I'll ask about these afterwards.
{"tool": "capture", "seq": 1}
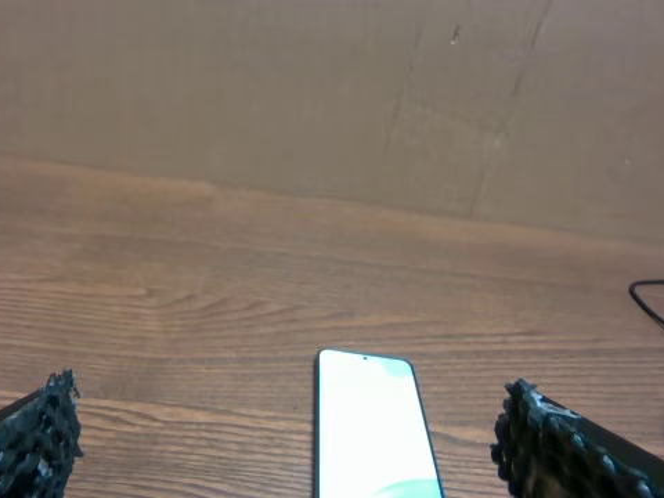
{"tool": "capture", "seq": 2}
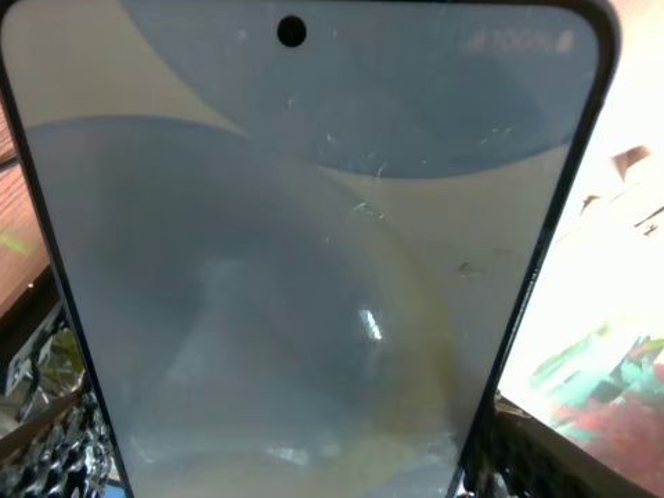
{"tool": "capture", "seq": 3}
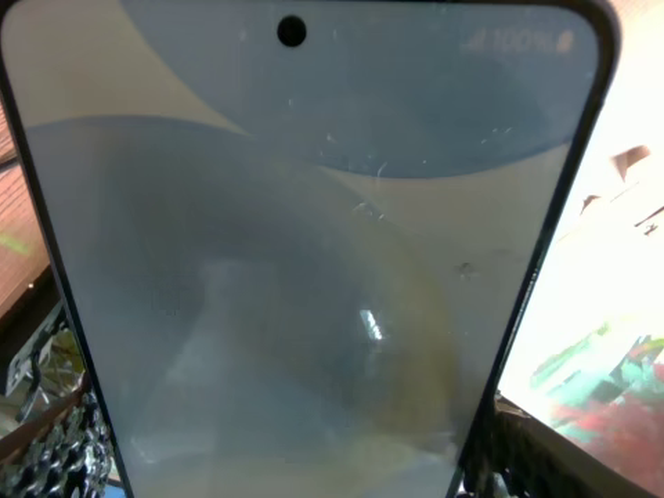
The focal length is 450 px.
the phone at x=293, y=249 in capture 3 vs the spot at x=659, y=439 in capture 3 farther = The spot at x=659, y=439 in capture 3.
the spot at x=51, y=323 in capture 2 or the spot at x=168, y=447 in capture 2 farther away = The spot at x=51, y=323 in capture 2.
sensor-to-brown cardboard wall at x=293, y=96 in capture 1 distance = 56.6 cm.
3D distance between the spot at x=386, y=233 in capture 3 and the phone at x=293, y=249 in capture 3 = 1.3 cm.
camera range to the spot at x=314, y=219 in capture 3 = 6.3 cm.
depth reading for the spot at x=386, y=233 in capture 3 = 6.5 cm.
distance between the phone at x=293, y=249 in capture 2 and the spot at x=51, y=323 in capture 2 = 40.0 cm.
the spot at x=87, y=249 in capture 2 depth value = 6.4 cm.
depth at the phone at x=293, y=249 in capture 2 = 6.5 cm.
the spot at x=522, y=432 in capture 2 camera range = 7.7 cm.
